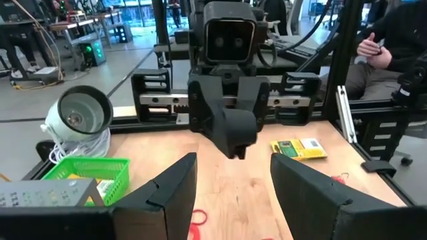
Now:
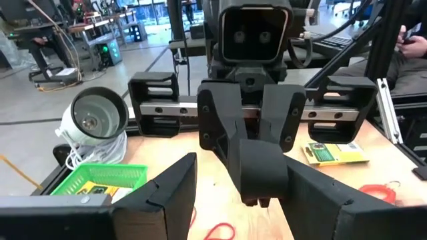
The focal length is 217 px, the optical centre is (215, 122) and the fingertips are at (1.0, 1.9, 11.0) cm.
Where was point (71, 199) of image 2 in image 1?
[58, 183]
